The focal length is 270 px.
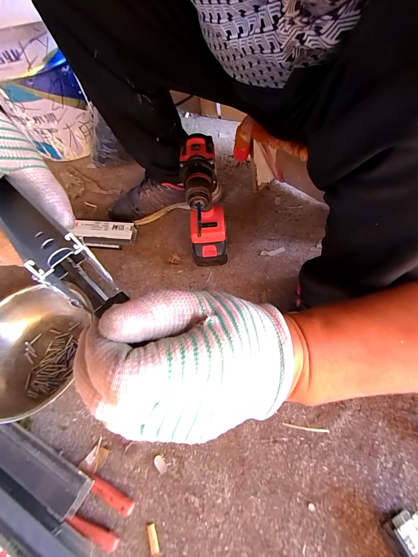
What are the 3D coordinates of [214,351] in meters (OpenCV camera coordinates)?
(0.003, 0.035, 0.135)

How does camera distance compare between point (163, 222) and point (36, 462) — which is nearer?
point (36, 462)

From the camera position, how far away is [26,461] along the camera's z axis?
41.8 centimetres

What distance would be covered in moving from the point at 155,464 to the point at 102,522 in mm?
98

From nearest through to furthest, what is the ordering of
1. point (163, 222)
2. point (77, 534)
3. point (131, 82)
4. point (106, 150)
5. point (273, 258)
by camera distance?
point (77, 534)
point (131, 82)
point (273, 258)
point (163, 222)
point (106, 150)

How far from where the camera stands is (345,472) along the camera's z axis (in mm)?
402

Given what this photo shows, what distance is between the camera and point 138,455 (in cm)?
44.5

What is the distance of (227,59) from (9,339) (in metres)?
0.593

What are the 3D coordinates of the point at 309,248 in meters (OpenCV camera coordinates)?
(0.228, -0.071, 0.601)

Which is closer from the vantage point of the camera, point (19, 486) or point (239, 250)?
point (19, 486)

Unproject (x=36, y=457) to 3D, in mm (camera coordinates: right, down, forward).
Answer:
(-245, 255, 414)

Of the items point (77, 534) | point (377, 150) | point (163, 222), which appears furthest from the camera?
point (163, 222)

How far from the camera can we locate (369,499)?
1.259 feet

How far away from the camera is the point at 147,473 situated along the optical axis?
432mm

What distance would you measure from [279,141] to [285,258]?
0.237 meters

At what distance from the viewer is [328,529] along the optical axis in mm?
375

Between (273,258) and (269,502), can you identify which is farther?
(273,258)

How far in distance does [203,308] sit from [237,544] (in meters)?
0.403

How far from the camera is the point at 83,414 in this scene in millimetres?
488

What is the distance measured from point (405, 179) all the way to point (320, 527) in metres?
0.464

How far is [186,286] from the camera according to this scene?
59.0 cm

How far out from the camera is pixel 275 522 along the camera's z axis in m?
0.385

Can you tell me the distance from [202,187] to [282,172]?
368 mm
